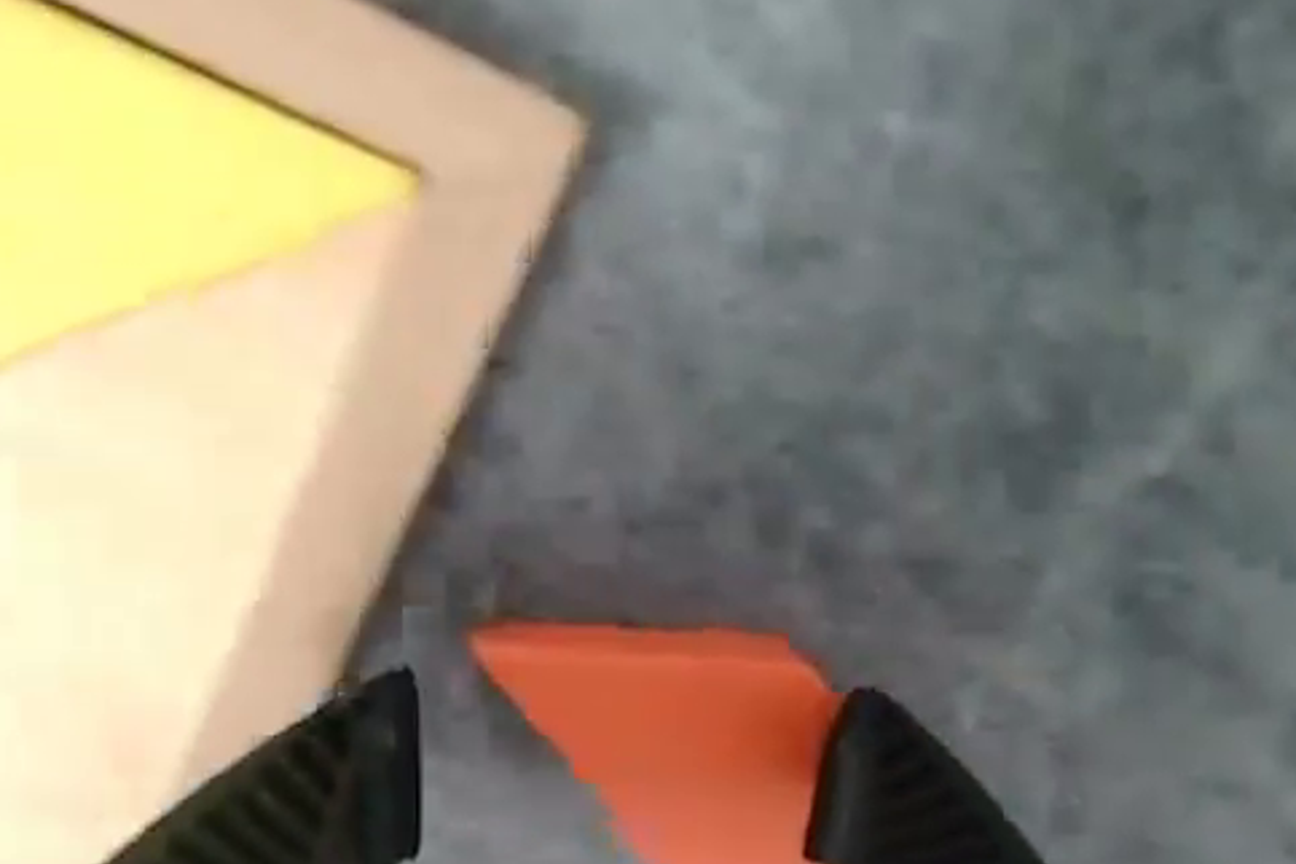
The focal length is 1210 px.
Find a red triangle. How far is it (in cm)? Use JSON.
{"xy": [693, 733], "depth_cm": 12.2}
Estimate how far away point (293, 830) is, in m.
0.100
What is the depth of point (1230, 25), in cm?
10.6
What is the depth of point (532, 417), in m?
0.117
